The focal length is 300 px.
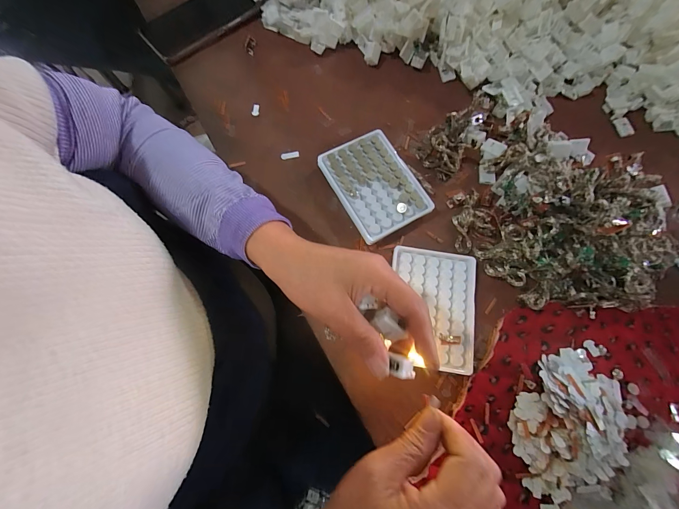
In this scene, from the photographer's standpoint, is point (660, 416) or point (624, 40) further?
point (624, 40)

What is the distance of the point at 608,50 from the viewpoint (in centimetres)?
42.7

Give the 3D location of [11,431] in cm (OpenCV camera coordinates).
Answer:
(-16.3, 8.8, 14.7)

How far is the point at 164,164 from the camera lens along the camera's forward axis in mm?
277

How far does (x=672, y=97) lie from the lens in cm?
40.3

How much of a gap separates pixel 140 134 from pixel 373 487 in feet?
1.181

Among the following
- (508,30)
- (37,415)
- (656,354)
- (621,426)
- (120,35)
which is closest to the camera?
(37,415)

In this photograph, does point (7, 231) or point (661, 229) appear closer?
point (7, 231)

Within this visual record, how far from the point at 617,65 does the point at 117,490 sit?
73.7 cm

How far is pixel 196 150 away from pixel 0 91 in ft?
0.427

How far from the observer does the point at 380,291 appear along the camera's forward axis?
0.221 meters

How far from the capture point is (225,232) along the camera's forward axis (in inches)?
10.19

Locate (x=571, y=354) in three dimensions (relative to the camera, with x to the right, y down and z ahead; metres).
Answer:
(0.250, 0.108, 0.318)

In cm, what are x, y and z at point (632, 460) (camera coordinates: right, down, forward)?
(28.9, 20.3, 29.1)

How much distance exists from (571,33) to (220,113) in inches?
20.62

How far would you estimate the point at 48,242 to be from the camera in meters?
0.181

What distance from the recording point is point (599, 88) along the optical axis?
1.430 ft

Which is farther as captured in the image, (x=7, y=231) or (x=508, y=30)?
(x=508, y=30)

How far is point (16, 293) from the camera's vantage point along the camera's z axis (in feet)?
0.540

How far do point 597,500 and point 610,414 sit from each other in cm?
7.9

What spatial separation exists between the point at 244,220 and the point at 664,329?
0.469 metres

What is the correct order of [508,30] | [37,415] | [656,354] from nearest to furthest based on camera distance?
[37,415] < [656,354] < [508,30]

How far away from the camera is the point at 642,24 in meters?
0.396
